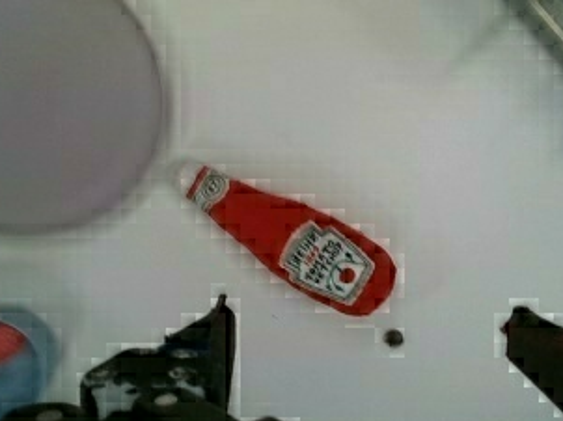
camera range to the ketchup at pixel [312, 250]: 19.0in.
